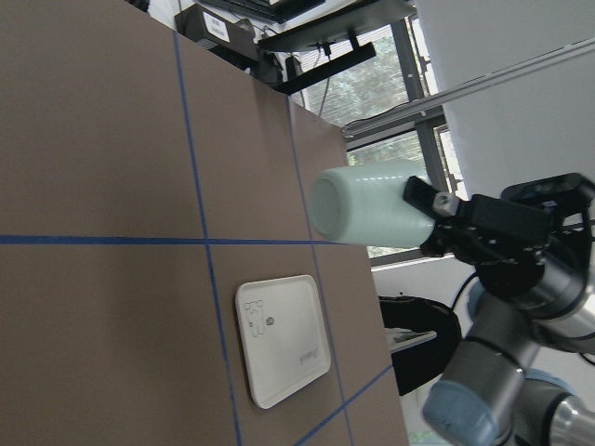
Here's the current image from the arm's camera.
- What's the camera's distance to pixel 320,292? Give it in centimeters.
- 106.9 cm
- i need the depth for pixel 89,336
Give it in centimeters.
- 51.8 cm
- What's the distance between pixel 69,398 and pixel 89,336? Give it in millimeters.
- 70 mm
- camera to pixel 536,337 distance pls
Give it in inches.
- 18.4 in
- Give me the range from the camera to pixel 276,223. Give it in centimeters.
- 95.9 cm
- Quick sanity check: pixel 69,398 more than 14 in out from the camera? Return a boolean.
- true
